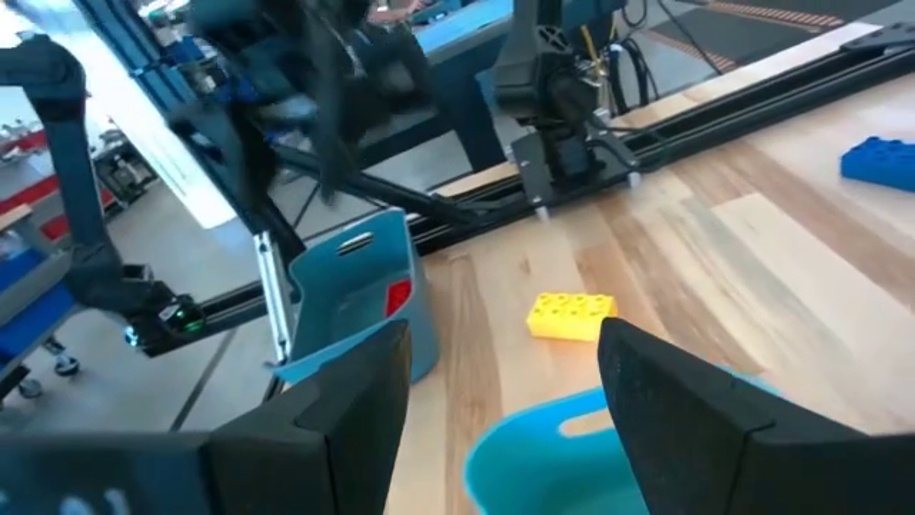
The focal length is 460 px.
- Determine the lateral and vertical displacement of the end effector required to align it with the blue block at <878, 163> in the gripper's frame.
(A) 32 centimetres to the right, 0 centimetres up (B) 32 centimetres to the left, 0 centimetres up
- A
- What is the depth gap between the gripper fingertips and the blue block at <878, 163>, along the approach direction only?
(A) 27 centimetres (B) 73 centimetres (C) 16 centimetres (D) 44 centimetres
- A
